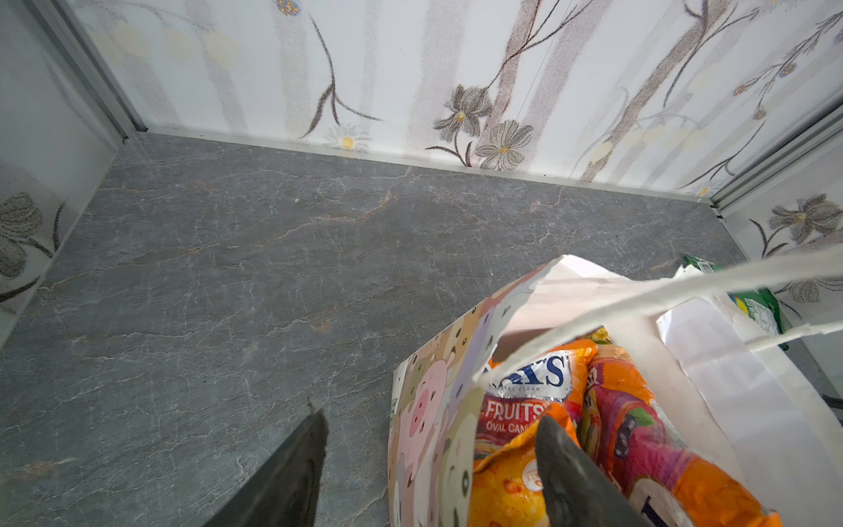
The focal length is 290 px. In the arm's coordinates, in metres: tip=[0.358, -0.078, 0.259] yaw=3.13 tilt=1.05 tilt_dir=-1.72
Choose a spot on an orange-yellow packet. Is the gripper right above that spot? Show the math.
Orange-yellow packet: at (519, 485)
Spot straight below the gripper: (369, 451)
Offset right in the picture ~ 0.053 m
Offset up in the picture ~ -0.017 m
Picture right, in the arm's axes = (cos(yaw), sin(yaw)) = (cos(3.13), sin(3.13)) = (-1.000, 0.012)
Picture up, in the arm's axes = (-sin(yaw), cos(yaw)) = (-0.012, -1.000)
Move = offset right * picture right + offset up * picture up = 0.053 * (-1.000, 0.012) + (-0.017) * (-0.012, -1.000) = (-0.053, 0.018) m
Goal = tip + move = (0.358, -0.078) + (-0.053, 0.018) = (0.305, -0.060) m
Length of the move = sqrt((-0.053)**2 + 0.018**2) = 0.056 m
Lined up (within 0.02 m)? 0.056 >= 0.02, so no
